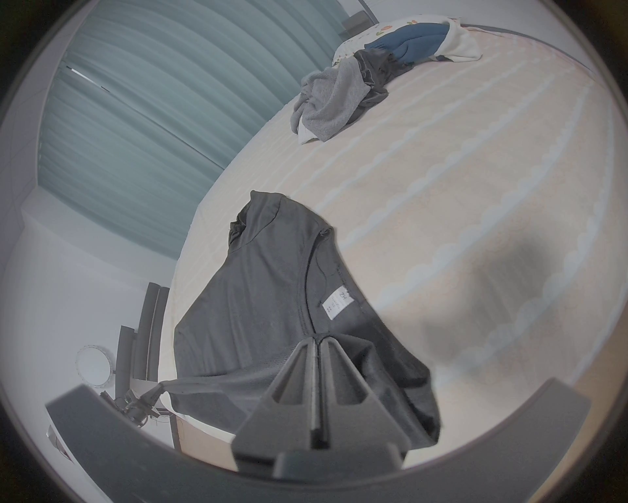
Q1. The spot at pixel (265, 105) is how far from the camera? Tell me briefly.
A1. Looking through the camera, the spot at pixel (265, 105) is about 106.1 cm away.

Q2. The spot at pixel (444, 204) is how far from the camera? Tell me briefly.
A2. Looking through the camera, the spot at pixel (444, 204) is about 13.2 cm away.

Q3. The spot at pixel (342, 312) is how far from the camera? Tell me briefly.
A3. Looking through the camera, the spot at pixel (342, 312) is about 15.4 cm away.

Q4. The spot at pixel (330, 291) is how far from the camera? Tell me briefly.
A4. Looking through the camera, the spot at pixel (330, 291) is about 17.2 cm away.

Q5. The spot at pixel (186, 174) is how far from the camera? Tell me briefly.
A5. Looking through the camera, the spot at pixel (186, 174) is about 131.9 cm away.

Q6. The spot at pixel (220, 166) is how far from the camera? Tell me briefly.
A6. Looking through the camera, the spot at pixel (220, 166) is about 135.8 cm away.

